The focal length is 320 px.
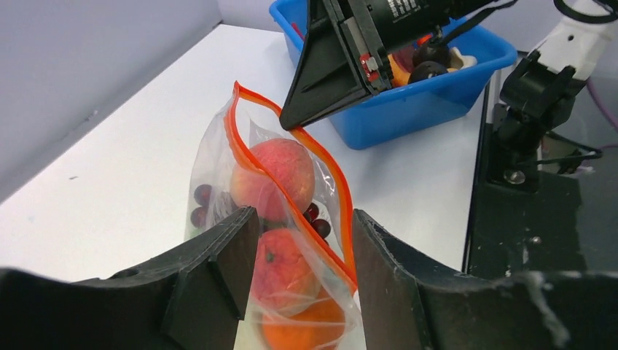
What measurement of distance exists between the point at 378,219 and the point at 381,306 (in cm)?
38.3

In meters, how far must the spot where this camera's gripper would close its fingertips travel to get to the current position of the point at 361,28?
0.148

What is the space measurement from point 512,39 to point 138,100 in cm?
83.9

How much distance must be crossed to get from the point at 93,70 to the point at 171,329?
0.761 m

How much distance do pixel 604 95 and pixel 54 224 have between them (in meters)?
0.985

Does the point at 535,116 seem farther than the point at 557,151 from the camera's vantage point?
No

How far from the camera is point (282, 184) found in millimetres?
244

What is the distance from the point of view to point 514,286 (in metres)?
0.033

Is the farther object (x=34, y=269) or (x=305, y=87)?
(x=34, y=269)

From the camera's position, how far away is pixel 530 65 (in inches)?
16.45

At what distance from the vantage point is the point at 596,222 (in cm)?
42.6

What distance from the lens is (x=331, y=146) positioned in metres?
0.553

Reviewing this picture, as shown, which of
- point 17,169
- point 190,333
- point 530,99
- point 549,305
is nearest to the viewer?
point 549,305

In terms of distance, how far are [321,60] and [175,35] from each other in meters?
0.715

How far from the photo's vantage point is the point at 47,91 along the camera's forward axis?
1.892 feet

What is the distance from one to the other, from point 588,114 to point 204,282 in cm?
72.5

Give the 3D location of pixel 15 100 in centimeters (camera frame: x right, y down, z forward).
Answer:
(-51.1, -13.4, 53.8)

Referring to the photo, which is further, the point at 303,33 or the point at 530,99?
the point at 303,33

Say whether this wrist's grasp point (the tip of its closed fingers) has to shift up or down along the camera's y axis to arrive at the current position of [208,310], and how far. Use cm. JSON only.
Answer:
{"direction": "down", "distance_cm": 1.9}

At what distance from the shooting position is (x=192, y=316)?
74 mm

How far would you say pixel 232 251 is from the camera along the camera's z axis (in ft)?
0.354

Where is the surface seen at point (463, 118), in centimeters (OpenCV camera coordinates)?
(27.6, -11.1, 57.8)

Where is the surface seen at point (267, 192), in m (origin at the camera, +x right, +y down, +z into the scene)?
(-0.033, 0.010, 0.223)

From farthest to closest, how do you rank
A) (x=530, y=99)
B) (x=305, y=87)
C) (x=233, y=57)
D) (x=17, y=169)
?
(x=233, y=57) > (x=17, y=169) > (x=530, y=99) > (x=305, y=87)

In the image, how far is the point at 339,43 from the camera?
0.807ft

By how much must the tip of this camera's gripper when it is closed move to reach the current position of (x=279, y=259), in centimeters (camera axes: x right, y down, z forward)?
(-2.0, 4.2, 8.0)

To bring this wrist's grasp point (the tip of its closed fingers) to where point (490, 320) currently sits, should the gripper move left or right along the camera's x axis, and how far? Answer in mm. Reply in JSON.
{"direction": "right", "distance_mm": 25}
